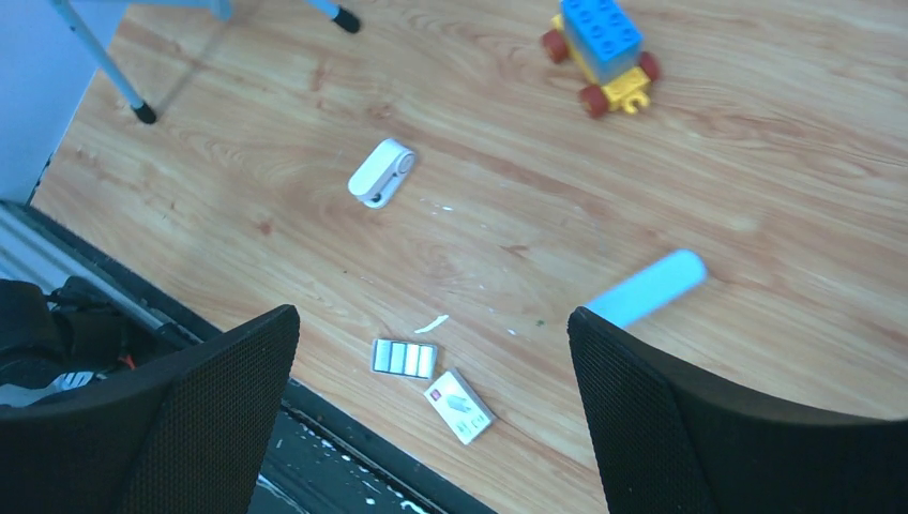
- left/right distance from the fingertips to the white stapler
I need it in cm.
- Left by 5.7 cm.
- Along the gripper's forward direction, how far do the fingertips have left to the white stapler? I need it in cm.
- Around 23.8 cm.
